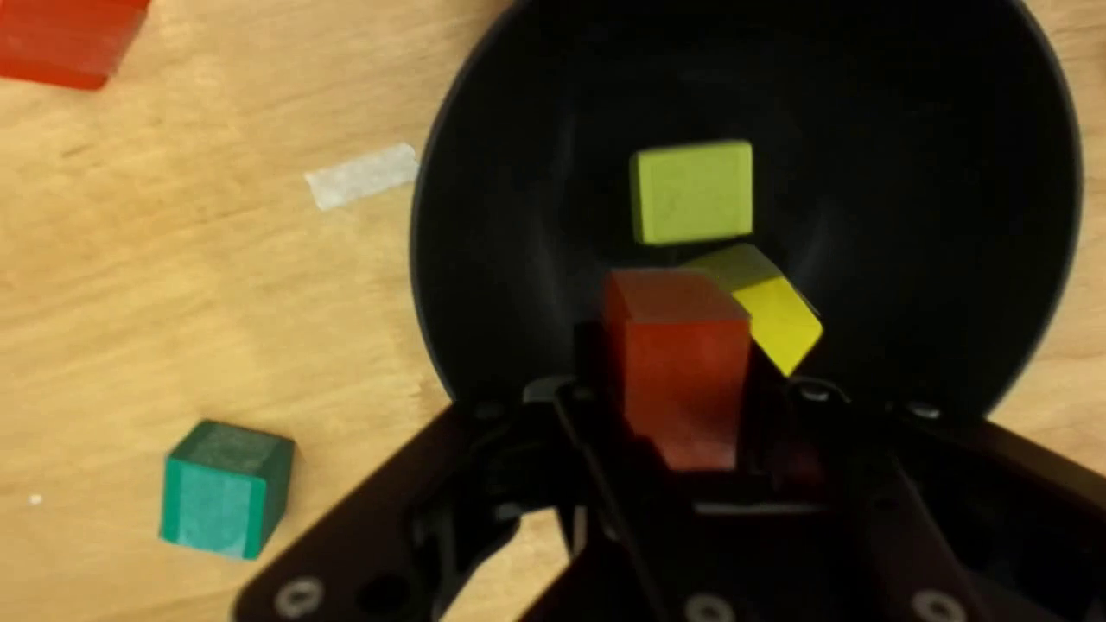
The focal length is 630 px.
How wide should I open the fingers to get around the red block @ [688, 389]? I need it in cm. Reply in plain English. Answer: Somewhere near 3.0cm.
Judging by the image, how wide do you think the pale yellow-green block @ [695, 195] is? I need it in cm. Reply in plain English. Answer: Around 3.6cm across.
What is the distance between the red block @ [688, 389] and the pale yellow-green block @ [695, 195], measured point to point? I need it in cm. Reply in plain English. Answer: It comes to 7.5cm.
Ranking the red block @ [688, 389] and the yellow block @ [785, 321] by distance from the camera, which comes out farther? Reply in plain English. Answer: Looks like the yellow block.
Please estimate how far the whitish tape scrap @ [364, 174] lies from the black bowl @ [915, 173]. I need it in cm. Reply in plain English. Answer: 17.9cm or so.
